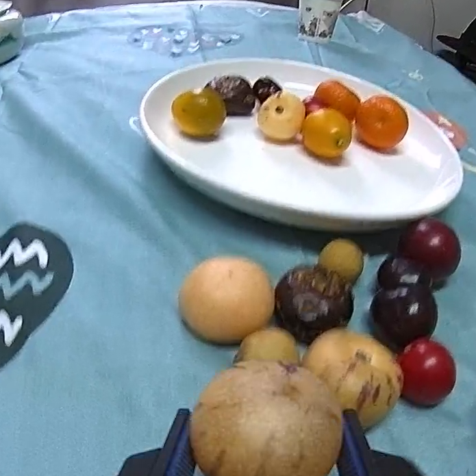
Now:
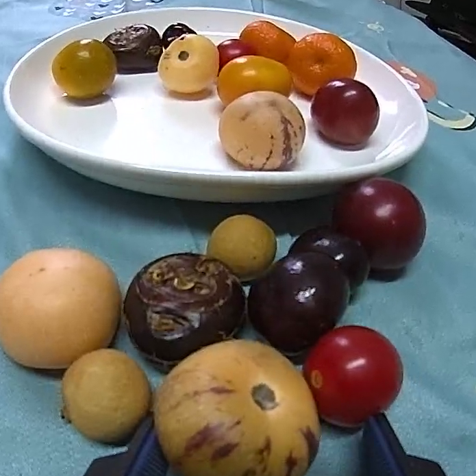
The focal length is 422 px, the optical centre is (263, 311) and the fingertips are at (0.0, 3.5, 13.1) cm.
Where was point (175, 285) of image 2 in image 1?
[312, 287]
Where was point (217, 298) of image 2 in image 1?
[339, 297]
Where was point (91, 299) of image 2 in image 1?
[260, 294]
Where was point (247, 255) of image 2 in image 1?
[349, 267]
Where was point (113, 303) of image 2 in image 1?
[270, 297]
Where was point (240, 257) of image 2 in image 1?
[345, 269]
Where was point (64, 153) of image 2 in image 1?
[204, 183]
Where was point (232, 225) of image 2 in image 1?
[336, 247]
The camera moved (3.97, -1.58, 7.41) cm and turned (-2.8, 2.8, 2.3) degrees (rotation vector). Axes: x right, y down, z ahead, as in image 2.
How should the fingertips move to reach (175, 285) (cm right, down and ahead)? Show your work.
In image 1: (312, 287)
Lens distortion: small
Without the rotation = (312, 287) rotated by (2.8, -2.8, -2.3) degrees = (290, 265)
Parallax in x = 290 - 175 = 115 px
Pixels from centre = 290 - 263 = 27 px
Depth = (focal length * move right - pixels from centre * move ahead) / parallax = (422 * 3.97 - 27 * 7.41) / 115 = (1675.34 - 200.07) / 115 = 1475.27 / 115 = 12.8 cm
Right of the camera = (x - centre x) * depth / focal length = (175 - 263) * 12.8 / 422 = -2.7 cm
Down from the camera = (y - centre y) * depth / focal length = (285 - 311) * 12.8 / 422 = -0.8 cm
Offset = (right, down, depth) - fingertips = (-2.7, -0.8, 12.8) - (0.0, 3.5, 13.1) = (-2.7, -4.3, -0.3) cm
Would closing now pinch that exact spot? no
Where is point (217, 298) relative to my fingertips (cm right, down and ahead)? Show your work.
In image 1: (339, 297)
Lens distortion: small
Without the rotation = (339, 297) rotated by (2.8, -2.8, -2.3) degrees = (317, 274)
Parallax in x = 317 - 217 = 100 px
Pixels from centre = 317 - 263 = 54 px
Depth = (focal length * move right - pixels from centre * move ahead) / parallax = (422 * 3.97 - 54 * 7.41) / 100 = (1675.34 - 400.14) / 100 = 1275.2 / 100 = 12.8 cm
Right of the camera = (x - centre x) * depth / focal length = (217 - 263) * 12.8 / 422 = -1.4 cm
Down from the camera = (y - centre y) * depth / focal length = (298 - 311) * 12.8 / 422 = -0.4 cm
Offset = (right, down, depth) - fingertips = (-1.4, -0.4, 12.8) - (0.0, 3.5, 13.1) = (-1.4, -3.9, -0.3) cm
Would closing now pinch that exact spot? no
